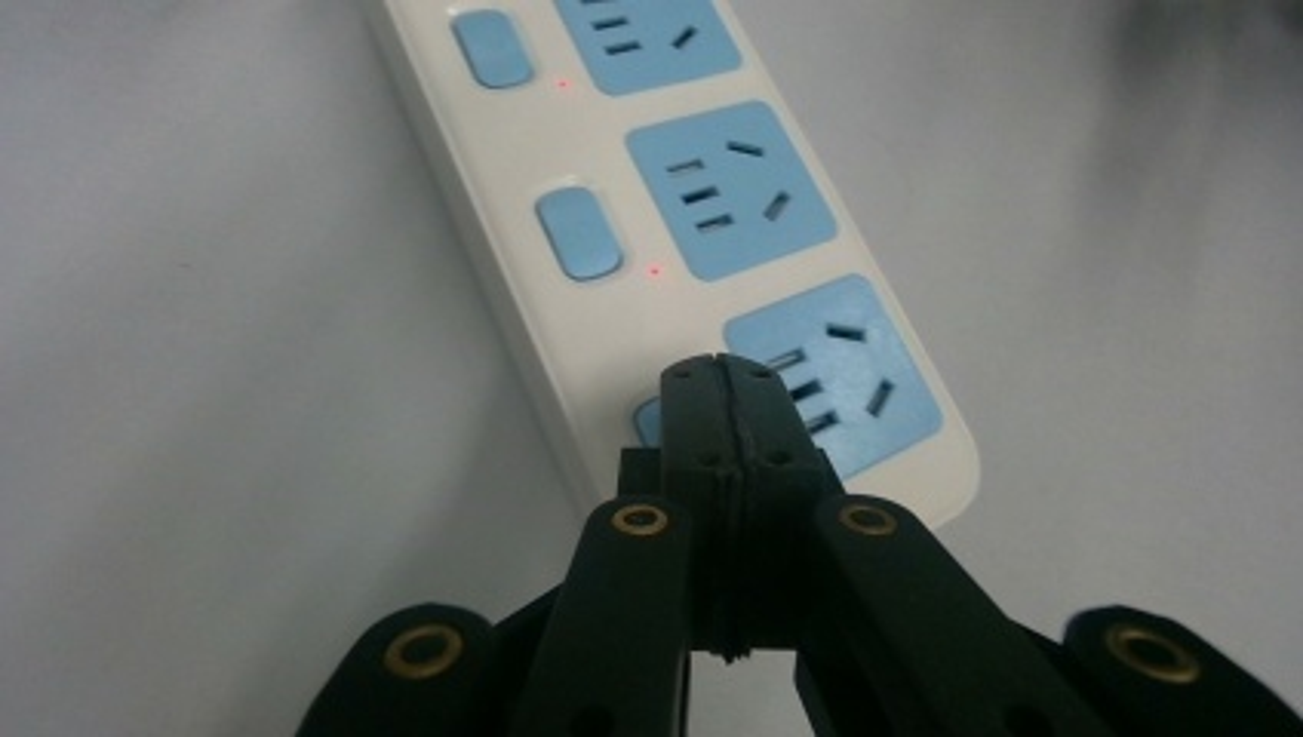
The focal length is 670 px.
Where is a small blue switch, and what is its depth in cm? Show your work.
Pixel: (496, 53)
Opposite edges: (469, 59), (517, 37)
Span in pixels = sqrt((517 - 469)^2 + (59 - 37)^2) = 53 px
Physical span ≈ 1.1 cm
Distance from the camera = focal length * physical span / span in pixels = 670 * 1.1 / 53 = 13.9 cm
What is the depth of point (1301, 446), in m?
0.187
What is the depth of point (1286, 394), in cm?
19.2
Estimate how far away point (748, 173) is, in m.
0.133
